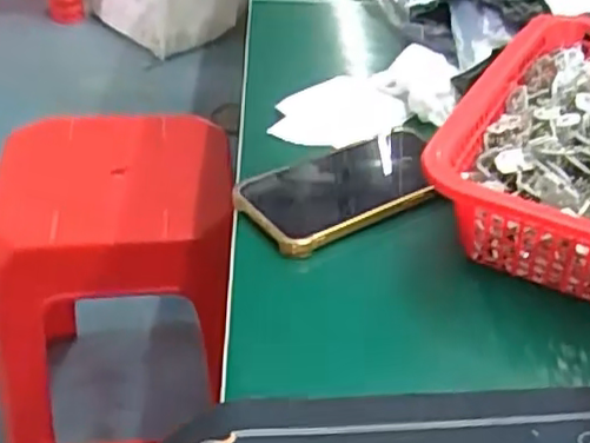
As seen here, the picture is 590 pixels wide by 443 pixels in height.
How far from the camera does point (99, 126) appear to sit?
1.088 metres

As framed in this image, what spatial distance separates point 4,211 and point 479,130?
803 millimetres

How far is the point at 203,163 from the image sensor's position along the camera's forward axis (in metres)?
1.053

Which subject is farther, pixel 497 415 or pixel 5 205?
pixel 5 205

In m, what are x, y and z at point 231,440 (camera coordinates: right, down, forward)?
(-0.029, 0.100, 0.351)

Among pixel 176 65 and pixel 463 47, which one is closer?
pixel 463 47

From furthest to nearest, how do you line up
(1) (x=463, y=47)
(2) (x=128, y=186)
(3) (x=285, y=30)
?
(2) (x=128, y=186) > (3) (x=285, y=30) > (1) (x=463, y=47)

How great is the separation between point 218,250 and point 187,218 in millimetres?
178

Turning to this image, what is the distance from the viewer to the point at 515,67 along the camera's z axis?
52.8cm

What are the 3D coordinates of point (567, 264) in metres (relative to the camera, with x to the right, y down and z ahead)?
(0.149, 0.023, 0.408)

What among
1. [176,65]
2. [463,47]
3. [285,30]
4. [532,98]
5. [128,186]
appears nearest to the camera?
[532,98]

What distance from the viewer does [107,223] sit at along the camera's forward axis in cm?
108.0

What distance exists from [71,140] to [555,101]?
2.417 feet

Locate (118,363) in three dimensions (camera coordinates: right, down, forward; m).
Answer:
(-0.290, 0.236, 1.303)

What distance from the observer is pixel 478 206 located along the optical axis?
16.09 inches

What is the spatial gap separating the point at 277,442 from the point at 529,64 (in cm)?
33.8

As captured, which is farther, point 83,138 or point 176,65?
point 176,65

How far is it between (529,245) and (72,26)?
8.287 ft

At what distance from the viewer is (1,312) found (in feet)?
3.173

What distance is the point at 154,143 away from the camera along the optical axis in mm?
1068

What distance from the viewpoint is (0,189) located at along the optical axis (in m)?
1.076

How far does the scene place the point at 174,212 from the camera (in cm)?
104.7

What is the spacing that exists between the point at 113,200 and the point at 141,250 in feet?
0.633
